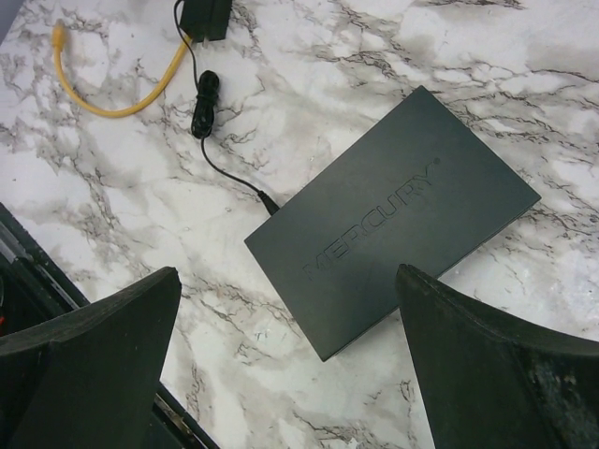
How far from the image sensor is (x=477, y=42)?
0.249m

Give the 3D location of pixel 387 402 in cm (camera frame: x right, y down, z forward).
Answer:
(5.4, 11.3, 23.4)

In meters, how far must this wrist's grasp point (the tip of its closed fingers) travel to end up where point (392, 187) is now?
0.110

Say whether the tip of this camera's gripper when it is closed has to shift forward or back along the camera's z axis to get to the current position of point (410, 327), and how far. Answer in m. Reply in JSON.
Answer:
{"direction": "back", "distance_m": 0.018}

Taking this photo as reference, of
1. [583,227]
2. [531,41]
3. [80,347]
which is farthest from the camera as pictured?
[531,41]

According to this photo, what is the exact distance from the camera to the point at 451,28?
257mm

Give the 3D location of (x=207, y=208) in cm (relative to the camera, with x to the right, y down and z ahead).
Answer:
(-8.0, -1.5, 31.0)

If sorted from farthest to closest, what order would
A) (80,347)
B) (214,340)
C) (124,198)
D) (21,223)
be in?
(21,223), (124,198), (214,340), (80,347)

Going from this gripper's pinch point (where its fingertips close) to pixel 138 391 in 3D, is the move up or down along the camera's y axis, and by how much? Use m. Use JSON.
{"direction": "down", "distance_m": 0.031}

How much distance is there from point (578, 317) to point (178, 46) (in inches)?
15.21

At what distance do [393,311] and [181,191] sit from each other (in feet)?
0.684

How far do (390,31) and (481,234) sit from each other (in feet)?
0.555

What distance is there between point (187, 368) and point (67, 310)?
15.8 centimetres

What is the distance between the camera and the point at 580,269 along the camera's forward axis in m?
0.207

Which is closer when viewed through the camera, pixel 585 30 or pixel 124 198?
pixel 585 30

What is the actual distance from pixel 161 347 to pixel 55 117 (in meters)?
0.395

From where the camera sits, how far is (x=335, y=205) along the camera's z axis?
24.0 cm

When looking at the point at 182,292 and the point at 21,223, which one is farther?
the point at 21,223

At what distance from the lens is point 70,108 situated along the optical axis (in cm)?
39.9

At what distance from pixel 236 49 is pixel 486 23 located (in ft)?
0.660

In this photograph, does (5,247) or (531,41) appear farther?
(5,247)

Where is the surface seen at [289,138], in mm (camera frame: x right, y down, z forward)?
(-10, -69, 291)

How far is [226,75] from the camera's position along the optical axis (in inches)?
12.80

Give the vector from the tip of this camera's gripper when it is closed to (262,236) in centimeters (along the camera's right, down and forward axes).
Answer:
(-2.1, -1.3, 10.8)

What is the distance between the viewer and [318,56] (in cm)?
29.3

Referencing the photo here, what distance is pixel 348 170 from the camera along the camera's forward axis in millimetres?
241

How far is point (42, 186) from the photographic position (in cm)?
39.6
